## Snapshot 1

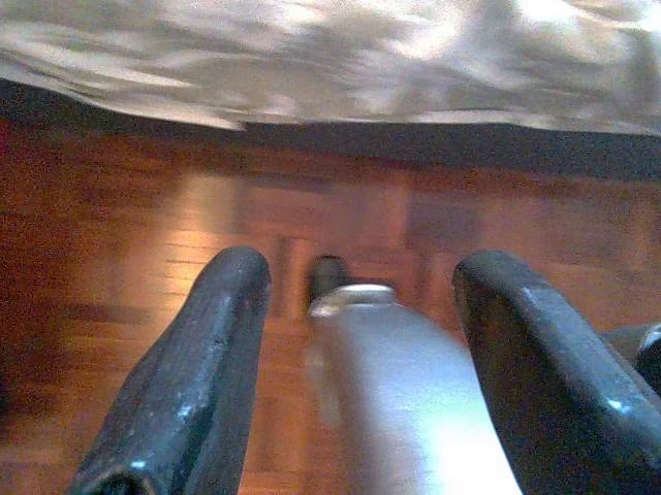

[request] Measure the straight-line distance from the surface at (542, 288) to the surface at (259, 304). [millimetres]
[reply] 55
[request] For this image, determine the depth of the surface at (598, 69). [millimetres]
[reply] 321
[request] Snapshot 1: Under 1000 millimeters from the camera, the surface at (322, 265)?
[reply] yes
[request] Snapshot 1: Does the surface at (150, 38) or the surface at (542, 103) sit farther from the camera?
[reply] surface at (542, 103)
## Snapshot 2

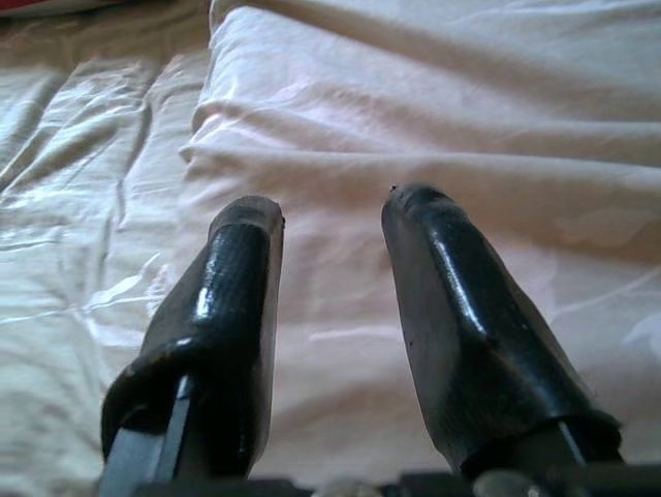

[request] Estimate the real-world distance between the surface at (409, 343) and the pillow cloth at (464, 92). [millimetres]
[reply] 184
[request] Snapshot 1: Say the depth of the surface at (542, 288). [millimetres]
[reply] 75
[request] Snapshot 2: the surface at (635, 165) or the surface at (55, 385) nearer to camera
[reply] surface at (635, 165)
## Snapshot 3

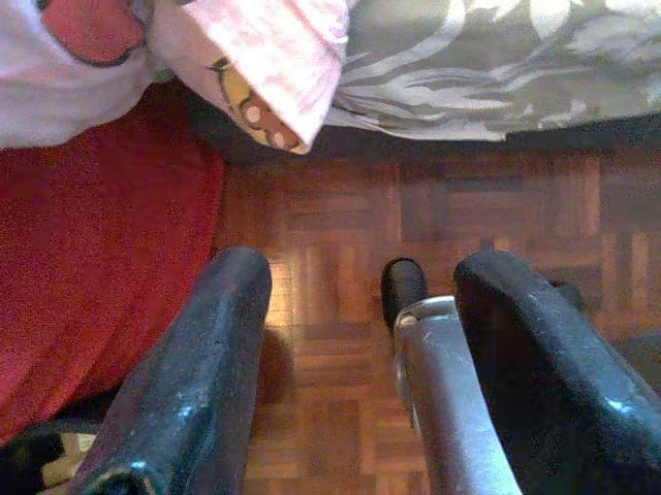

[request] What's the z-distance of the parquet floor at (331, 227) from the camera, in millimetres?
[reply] 675
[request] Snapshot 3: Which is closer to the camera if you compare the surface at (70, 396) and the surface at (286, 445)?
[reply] surface at (70, 396)
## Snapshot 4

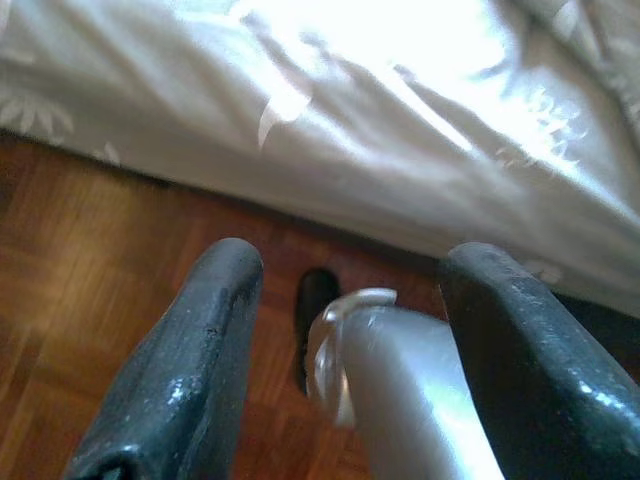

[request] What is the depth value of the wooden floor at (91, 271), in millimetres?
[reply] 643
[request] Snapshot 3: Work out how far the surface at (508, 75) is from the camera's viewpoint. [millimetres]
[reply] 321
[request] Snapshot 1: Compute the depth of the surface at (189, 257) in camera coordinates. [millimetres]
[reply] 646
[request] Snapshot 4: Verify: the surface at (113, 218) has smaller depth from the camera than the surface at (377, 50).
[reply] no
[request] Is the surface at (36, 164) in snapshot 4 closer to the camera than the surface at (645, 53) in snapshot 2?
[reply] no
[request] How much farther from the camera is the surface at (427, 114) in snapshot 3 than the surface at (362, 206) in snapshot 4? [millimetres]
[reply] 91
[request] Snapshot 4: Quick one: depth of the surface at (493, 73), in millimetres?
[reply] 238
